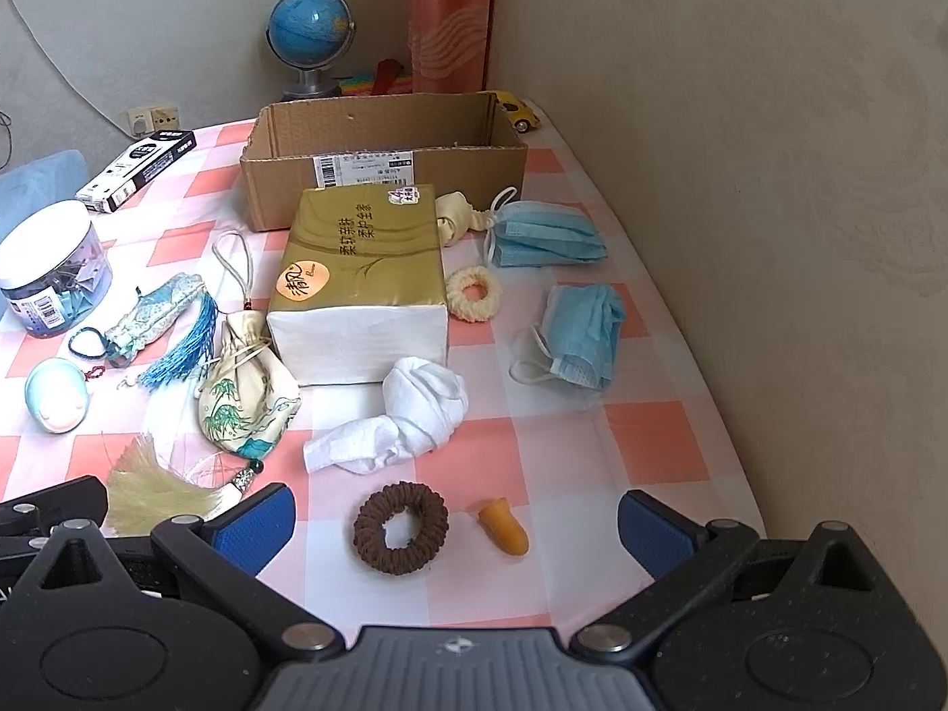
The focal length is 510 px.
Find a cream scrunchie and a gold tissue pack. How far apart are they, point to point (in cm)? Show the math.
Cream scrunchie: pixel (474, 295), depth ≈ 35.7 cm
Gold tissue pack: pixel (360, 276), depth ≈ 26.8 cm
Gap across the image ≈ 6.4 cm
Depth gap = 35.7 − 26.8 = 8.9 cm
Total distance = √(gap across the image² + depth gap²) = √(6.4² + 8.9²) = 11.0 cm
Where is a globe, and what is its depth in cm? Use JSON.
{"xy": [311, 40], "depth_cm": 96.3}
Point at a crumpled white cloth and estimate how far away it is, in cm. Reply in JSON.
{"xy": [407, 419], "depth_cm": 24.8}
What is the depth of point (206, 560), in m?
0.071
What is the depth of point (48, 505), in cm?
11.4
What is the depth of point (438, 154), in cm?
36.7
